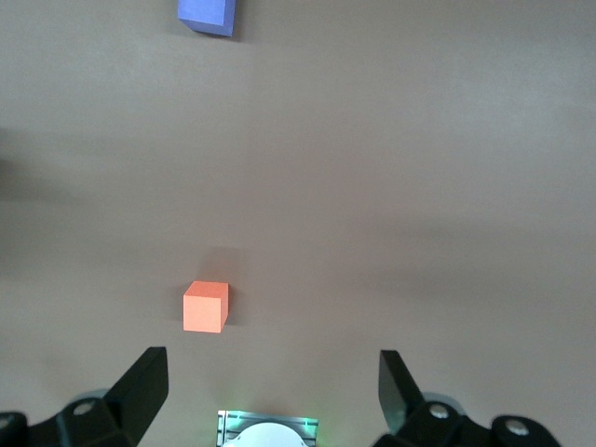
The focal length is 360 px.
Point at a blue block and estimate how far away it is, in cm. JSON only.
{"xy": [203, 16], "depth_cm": 45.9}
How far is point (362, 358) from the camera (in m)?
0.67
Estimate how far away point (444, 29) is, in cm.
51.7
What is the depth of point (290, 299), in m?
0.63
